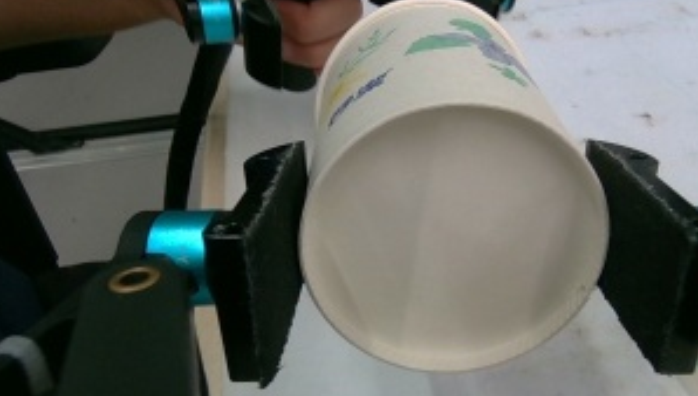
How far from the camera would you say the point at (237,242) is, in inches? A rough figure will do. 3 in
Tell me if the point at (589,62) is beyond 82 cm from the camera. Nope
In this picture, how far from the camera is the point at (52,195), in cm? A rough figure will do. 130 cm
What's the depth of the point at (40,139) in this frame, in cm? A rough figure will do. 138 cm
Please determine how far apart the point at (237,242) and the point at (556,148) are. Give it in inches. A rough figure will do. 2 in
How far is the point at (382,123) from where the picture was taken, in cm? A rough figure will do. 8 cm
